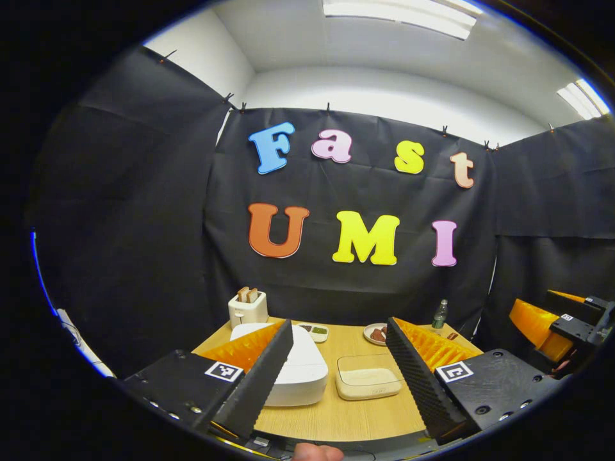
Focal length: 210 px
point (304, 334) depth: 0.513 metres.
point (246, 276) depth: 1.020 metres.
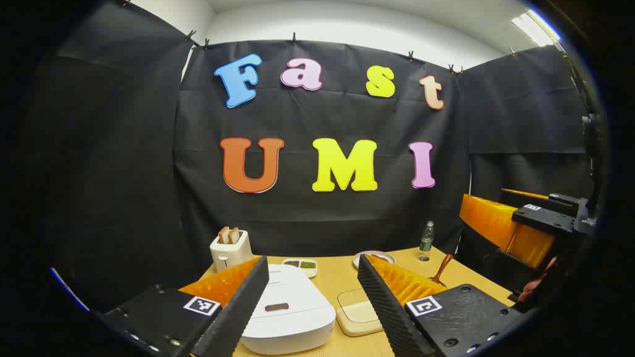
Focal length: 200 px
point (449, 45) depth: 0.961 metres.
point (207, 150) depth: 0.859 metres.
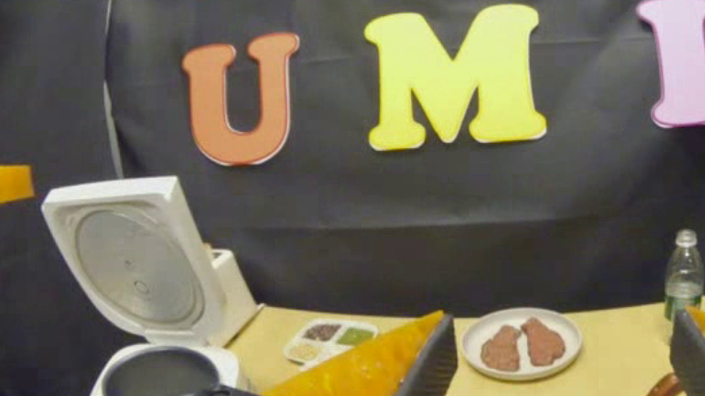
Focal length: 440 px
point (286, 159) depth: 0.940 metres.
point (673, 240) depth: 0.697 metres.
